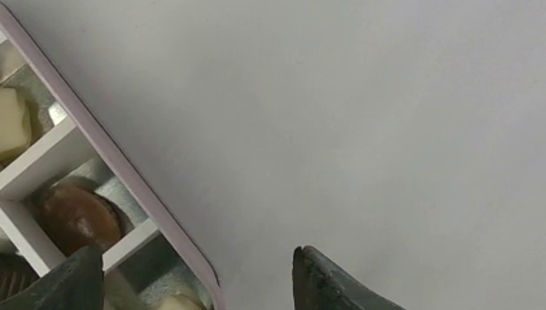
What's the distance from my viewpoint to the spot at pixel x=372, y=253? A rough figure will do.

26 centimetres

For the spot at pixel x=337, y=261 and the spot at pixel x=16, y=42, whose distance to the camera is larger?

the spot at pixel x=337, y=261

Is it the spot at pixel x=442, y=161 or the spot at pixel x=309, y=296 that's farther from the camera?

the spot at pixel x=442, y=161

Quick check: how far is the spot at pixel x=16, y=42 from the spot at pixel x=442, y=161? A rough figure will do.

18 centimetres

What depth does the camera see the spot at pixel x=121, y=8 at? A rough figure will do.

25 centimetres

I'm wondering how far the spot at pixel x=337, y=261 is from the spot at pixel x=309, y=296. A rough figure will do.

13 centimetres

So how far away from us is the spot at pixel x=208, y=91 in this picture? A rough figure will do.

25 centimetres

